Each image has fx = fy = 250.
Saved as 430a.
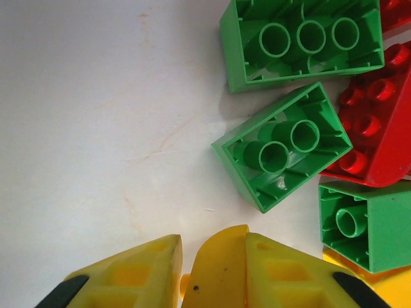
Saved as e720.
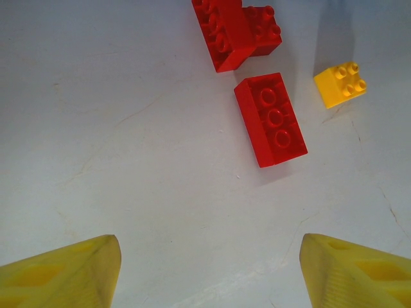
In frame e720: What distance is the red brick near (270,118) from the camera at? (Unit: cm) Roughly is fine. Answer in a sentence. Its depth is about 18 cm.
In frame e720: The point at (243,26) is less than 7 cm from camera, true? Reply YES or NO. NO
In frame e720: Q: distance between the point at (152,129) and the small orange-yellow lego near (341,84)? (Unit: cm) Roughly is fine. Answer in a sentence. I get 16 cm.
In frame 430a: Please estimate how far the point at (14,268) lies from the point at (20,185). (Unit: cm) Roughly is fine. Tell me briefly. Roughly 3 cm.
